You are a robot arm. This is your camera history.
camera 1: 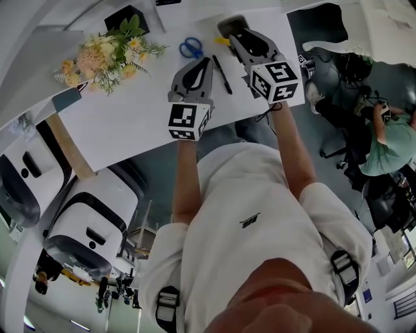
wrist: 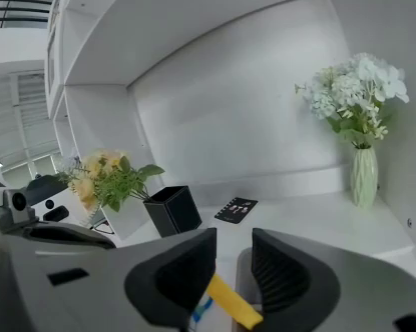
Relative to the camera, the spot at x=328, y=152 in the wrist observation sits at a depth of 11.6 inches.
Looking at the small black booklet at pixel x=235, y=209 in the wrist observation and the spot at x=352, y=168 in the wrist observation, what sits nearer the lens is the spot at x=352, y=168 in the wrist observation.
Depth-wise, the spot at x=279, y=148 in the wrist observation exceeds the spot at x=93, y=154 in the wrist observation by 4.8 inches.
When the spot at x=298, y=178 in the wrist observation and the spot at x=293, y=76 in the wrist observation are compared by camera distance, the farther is the spot at x=298, y=178 in the wrist observation.
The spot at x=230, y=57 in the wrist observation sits 13.2 inches from the camera.
